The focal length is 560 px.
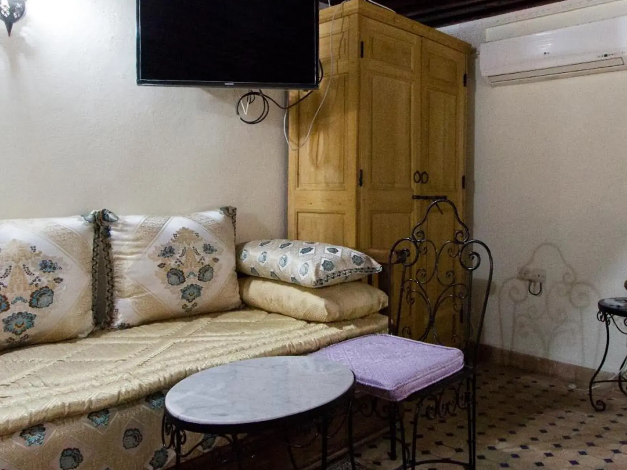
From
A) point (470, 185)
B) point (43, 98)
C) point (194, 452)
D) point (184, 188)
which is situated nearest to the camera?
point (194, 452)

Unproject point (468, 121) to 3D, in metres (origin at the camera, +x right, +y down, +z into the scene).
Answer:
(1.08, -0.79, 3.85)

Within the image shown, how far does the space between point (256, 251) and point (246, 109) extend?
876mm

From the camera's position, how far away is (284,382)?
5.37ft

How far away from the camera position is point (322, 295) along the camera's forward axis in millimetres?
2482

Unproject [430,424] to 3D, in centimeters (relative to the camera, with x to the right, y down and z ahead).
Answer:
(59, 95, 279)

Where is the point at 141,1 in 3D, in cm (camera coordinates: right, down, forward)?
(-76, -104, 253)

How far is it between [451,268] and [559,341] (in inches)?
32.5

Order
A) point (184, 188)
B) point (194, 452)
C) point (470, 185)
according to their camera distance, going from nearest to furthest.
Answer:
point (194, 452) → point (184, 188) → point (470, 185)

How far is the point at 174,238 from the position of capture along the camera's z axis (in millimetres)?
2581

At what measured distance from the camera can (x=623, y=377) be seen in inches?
126

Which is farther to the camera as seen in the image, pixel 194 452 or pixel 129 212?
pixel 129 212

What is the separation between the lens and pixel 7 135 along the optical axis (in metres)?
2.36

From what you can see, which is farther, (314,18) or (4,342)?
(314,18)

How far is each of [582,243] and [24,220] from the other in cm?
300

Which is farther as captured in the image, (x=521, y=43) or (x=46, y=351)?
(x=521, y=43)

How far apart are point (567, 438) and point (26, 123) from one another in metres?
2.80

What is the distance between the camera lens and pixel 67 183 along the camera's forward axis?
2539 mm

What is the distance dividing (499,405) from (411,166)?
144 centimetres

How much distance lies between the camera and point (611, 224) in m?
3.25

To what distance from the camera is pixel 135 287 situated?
8.02 feet

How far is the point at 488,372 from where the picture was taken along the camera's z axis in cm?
362

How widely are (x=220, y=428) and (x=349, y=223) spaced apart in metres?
1.78
